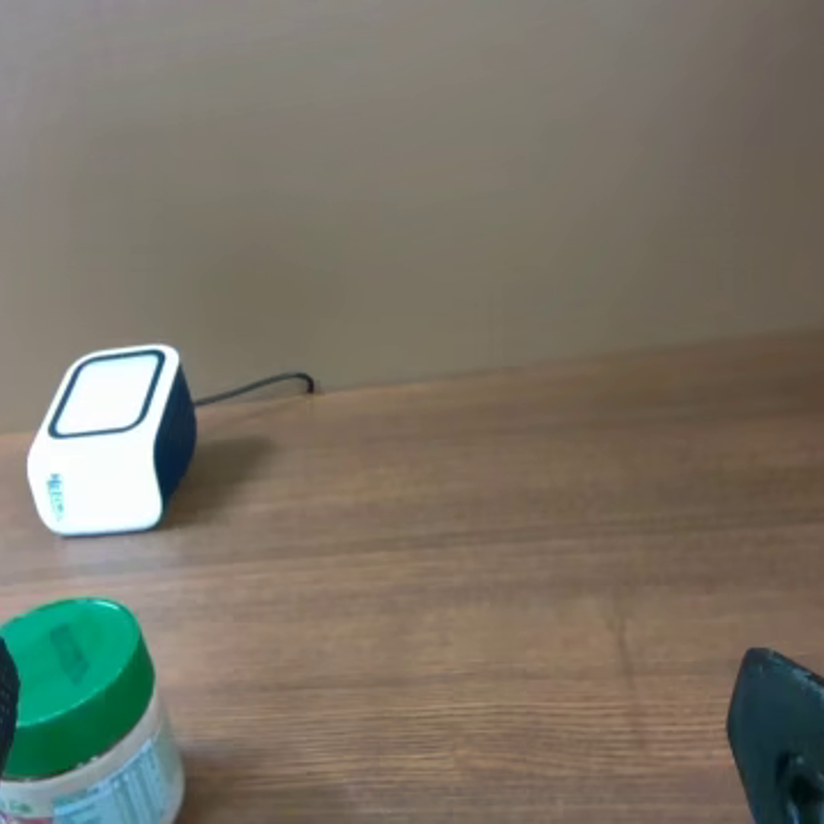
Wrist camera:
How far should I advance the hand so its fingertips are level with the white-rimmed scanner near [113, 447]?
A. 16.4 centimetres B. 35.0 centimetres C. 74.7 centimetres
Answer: B
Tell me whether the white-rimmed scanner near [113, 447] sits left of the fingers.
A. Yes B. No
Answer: A
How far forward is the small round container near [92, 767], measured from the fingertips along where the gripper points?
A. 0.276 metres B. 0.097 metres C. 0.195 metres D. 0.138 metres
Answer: B
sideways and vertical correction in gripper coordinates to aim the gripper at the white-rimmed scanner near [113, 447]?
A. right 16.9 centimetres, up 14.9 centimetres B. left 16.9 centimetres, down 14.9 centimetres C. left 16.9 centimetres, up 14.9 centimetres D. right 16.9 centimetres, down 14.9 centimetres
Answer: B
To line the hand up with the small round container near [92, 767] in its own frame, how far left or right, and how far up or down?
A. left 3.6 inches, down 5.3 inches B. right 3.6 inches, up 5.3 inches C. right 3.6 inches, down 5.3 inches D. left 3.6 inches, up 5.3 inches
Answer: A
